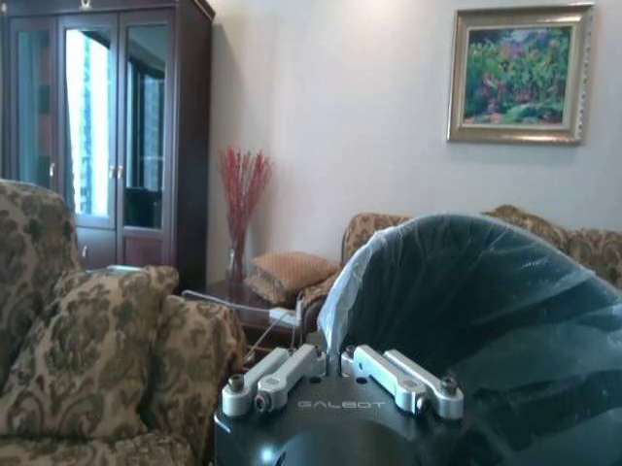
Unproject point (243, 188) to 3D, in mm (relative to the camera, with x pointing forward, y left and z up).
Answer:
(2370, 537, 257)

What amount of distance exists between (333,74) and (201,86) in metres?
1.011

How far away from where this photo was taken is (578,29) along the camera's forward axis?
6.612 feet

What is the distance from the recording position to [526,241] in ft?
0.771

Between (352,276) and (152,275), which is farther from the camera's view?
(152,275)

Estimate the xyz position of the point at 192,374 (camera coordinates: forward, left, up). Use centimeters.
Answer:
(96.3, 37.5, -32.2)

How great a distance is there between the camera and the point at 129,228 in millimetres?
2251

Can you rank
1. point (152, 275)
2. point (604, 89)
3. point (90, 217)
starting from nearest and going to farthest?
point (152, 275) → point (604, 89) → point (90, 217)

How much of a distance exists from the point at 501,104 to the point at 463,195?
52.0cm

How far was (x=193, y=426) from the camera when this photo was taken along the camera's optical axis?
0.924 metres

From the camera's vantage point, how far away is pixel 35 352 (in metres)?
0.920

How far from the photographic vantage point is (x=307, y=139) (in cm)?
240.8

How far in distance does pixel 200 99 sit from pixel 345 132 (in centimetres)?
111.9

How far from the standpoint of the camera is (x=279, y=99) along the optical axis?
244.8 centimetres

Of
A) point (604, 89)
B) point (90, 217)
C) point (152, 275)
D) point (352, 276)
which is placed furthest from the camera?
point (90, 217)

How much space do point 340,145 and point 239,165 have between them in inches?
29.75

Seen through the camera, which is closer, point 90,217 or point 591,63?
point 591,63

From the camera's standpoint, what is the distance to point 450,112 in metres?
2.189

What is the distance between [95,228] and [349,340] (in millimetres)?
2682

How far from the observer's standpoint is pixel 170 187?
217.6 centimetres

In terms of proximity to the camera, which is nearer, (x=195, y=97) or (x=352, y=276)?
(x=352, y=276)

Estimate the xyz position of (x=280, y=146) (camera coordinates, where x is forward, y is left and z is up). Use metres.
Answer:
(2.452, 0.269, 0.514)

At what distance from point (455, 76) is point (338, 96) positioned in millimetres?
815
